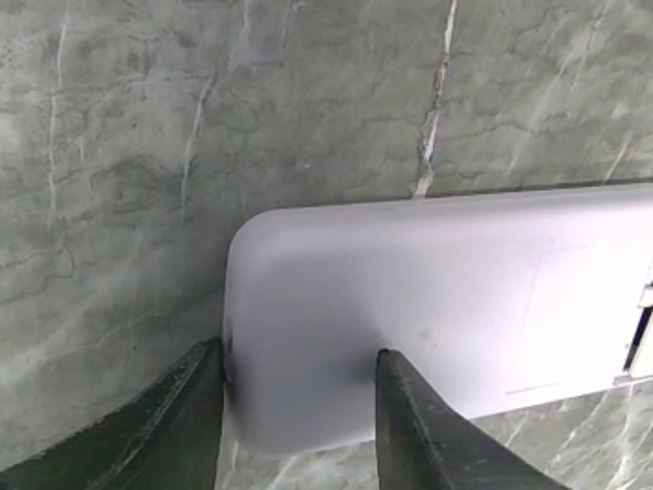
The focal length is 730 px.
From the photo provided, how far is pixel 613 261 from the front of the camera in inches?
6.46

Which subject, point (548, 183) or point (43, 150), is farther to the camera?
point (548, 183)

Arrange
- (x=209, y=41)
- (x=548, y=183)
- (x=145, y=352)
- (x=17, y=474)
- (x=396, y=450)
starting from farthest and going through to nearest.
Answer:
(x=548, y=183) > (x=145, y=352) > (x=209, y=41) > (x=396, y=450) > (x=17, y=474)

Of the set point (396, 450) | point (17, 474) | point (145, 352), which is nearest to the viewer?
point (17, 474)

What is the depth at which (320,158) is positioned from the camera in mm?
143

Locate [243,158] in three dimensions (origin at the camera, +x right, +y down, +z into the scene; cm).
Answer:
(-1.6, -1.6, 13.7)

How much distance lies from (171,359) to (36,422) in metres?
0.03

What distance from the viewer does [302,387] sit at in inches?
5.67

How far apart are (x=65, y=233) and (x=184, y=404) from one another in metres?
0.04

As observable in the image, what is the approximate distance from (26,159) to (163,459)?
58 millimetres

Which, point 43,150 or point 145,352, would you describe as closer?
point 43,150

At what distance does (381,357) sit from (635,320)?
0.08 m

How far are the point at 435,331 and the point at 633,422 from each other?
4.60 inches

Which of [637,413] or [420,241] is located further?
[637,413]

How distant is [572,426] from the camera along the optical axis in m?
0.22

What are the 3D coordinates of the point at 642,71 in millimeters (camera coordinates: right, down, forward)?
(73, -40, 167)

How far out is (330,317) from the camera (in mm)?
139

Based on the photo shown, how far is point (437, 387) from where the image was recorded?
0.16 m

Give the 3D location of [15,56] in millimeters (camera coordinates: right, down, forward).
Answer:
(-49, -29, 114)

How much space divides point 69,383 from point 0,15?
0.229 ft

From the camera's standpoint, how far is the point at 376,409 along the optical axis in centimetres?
13.9

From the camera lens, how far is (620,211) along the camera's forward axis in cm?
15.9

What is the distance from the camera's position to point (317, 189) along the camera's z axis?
146 millimetres
